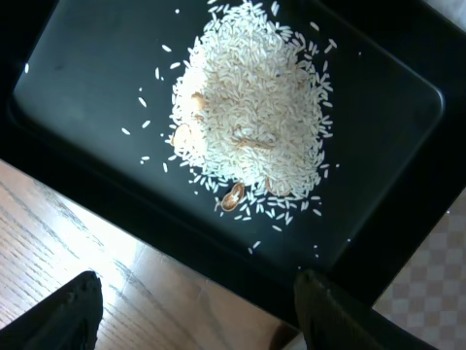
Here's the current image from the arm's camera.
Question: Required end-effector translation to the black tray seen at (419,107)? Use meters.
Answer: right: 0.148, then up: 0.022, then forward: 0.136

